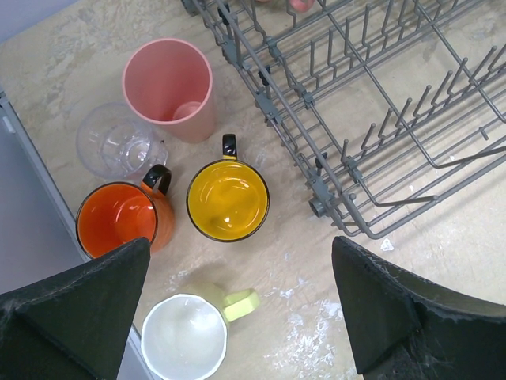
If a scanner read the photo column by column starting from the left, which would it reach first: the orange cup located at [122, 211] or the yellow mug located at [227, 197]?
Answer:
the orange cup
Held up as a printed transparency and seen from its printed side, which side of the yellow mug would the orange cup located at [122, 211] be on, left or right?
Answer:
left
